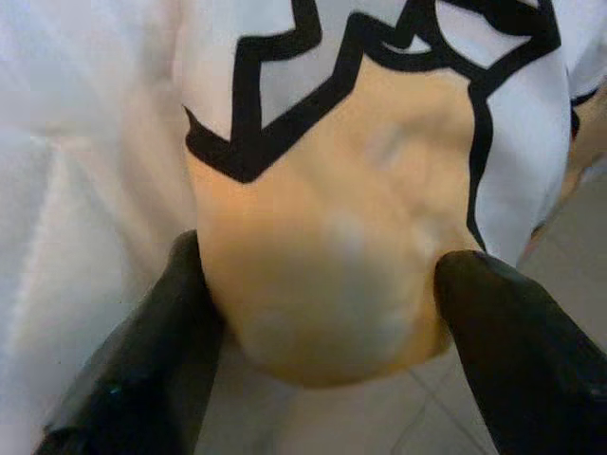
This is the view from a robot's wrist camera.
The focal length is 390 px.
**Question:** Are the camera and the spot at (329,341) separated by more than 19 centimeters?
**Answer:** no

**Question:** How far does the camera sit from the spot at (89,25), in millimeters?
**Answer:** 80 millimeters

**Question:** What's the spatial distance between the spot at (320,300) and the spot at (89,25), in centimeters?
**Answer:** 7.5 centimeters

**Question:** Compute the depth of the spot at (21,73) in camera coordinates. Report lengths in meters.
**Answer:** 0.077 meters

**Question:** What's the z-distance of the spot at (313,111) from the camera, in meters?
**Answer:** 0.078 meters

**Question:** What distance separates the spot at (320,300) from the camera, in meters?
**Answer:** 0.076 meters

